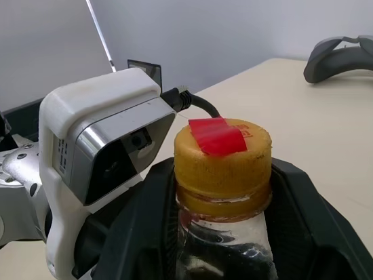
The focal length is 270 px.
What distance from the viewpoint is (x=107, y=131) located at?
9.1cm

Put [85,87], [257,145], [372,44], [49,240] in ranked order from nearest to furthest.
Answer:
[257,145] < [85,87] < [49,240] < [372,44]

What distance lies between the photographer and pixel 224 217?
0.074m

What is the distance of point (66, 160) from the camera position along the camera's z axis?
98 millimetres

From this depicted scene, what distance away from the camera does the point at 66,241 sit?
0.419 feet

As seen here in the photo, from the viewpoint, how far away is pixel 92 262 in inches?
5.01

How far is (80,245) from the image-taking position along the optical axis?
0.131 m

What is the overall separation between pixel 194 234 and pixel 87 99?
0.185 ft

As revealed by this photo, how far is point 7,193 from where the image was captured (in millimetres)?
159

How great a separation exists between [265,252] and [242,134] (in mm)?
33

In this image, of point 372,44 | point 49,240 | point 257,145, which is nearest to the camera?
point 257,145

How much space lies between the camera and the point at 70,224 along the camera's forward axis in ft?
0.411

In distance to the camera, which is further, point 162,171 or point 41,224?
point 41,224

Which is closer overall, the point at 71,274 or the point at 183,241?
the point at 183,241

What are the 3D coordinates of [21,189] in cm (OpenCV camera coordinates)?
(-9.6, 2.8, 15.7)

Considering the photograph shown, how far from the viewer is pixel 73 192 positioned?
0.359ft

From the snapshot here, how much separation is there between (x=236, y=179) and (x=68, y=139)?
5.8cm

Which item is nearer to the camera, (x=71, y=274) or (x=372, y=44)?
(x=71, y=274)

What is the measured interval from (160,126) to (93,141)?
0.096ft

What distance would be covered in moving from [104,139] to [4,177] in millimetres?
112

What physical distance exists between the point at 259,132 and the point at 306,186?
1.9cm

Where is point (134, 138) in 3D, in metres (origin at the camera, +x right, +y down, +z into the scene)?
(-0.019, 0.000, 0.101)

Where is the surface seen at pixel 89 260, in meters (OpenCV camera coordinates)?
(-0.046, 0.057, 0.128)
